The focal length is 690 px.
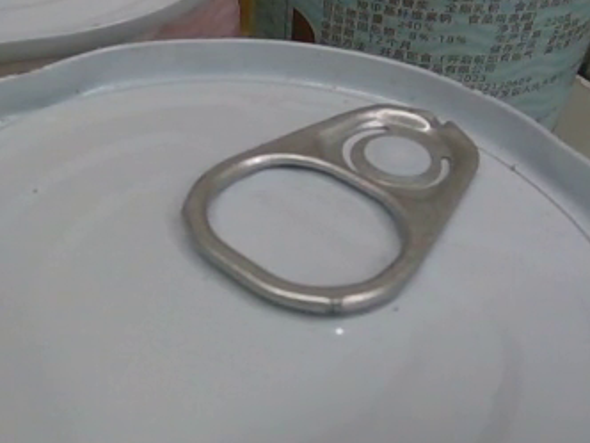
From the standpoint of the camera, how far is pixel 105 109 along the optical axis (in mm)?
72

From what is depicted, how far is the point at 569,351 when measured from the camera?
55 millimetres

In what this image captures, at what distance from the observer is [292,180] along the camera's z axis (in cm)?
6.6

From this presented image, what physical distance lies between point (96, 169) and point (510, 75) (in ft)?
0.290

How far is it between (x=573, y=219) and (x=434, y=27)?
0.206ft

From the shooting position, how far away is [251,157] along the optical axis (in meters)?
0.067

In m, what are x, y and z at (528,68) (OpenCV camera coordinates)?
(0.042, -0.028, 0.128)

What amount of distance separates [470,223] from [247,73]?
3.1cm

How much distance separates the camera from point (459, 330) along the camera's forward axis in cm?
5.5

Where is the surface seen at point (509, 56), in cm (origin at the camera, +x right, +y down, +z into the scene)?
(3.8, -2.9, 12.4)

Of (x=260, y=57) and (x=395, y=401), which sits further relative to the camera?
(x=260, y=57)

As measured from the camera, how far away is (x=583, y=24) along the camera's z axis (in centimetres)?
13.0

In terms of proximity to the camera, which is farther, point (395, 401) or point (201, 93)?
point (201, 93)

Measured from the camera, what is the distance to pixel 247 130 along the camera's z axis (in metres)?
0.071

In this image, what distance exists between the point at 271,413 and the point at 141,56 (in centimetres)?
4.5

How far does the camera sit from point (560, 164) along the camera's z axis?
0.070m

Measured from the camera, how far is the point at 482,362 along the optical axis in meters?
0.053

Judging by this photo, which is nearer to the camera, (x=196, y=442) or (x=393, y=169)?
(x=196, y=442)

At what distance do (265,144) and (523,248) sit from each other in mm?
26

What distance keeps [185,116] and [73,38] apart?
20 mm

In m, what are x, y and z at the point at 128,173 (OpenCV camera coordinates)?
(-0.016, -0.005, 0.065)
